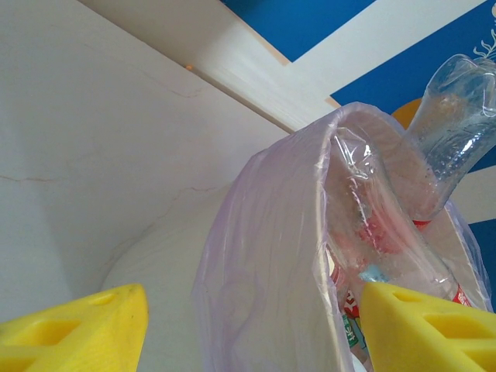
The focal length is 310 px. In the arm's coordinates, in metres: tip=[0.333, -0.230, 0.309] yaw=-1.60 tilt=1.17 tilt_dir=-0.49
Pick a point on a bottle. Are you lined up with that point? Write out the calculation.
Bottle: at (450, 133)
Going straight down, the gripper lands at: (22, 339)
Error right in the picture ≈ 0.151 m
Error up in the picture ≈ 0.121 m
Picture right, in the arm's axes = (cos(yaw), sin(yaw)) = (cos(-1.60), sin(-1.60)) = (-0.029, -1.000)
Picture up, in the arm's axes = (-sin(yaw), cos(yaw)) = (1.000, -0.029)
Move = error right * picture right + error up * picture up = 0.151 * (-0.029, -1.000) + 0.121 * (1.000, -0.029) = (0.117, -0.155) m
New position = tip + move = (0.333, -0.230) + (0.117, -0.155) = (0.450, -0.385) m
Length of the move = sqrt(0.117^2 + (-0.155)^2) = 0.194 m
Lined up (within 0.02 m)? 0.194 >= 0.02, so no
